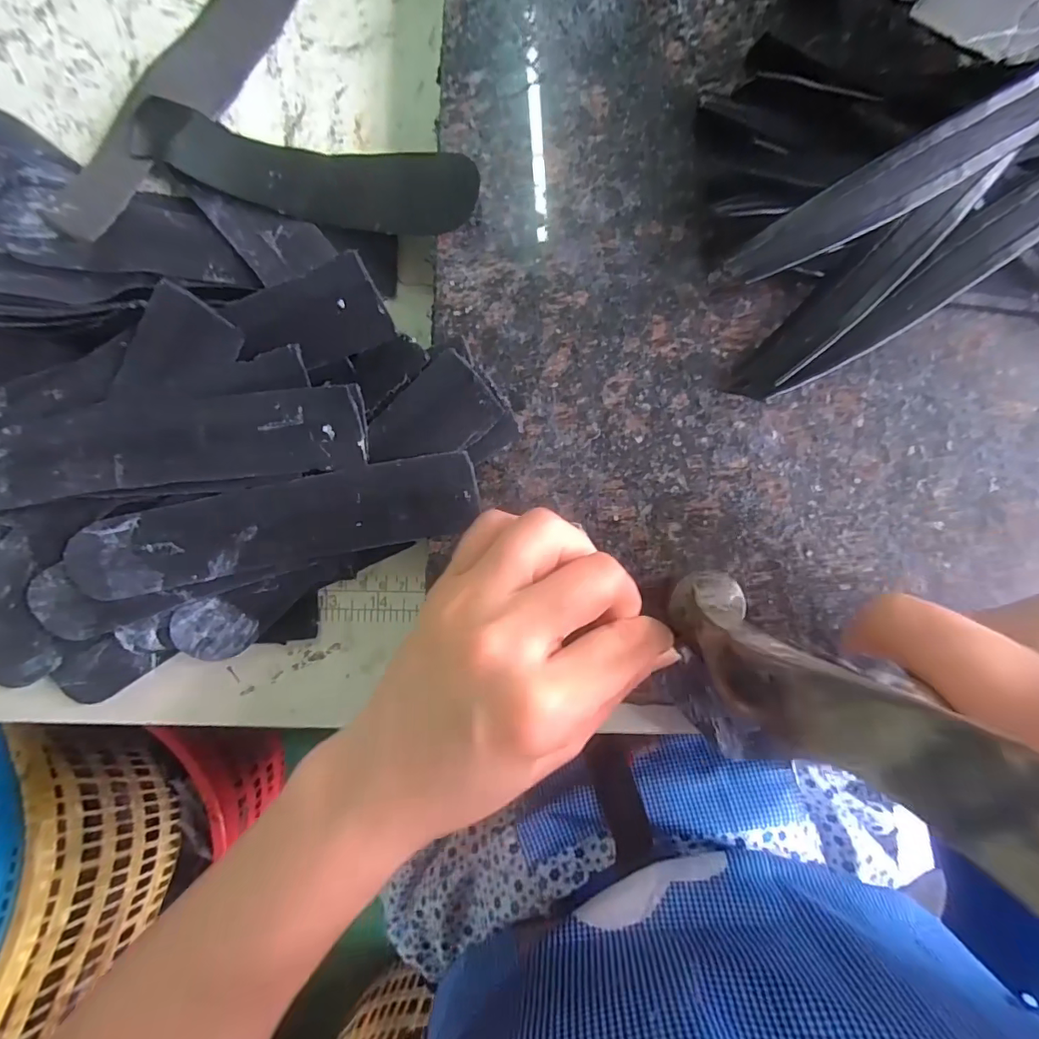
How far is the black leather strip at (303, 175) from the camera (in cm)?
24.0
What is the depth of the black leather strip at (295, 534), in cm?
22.5
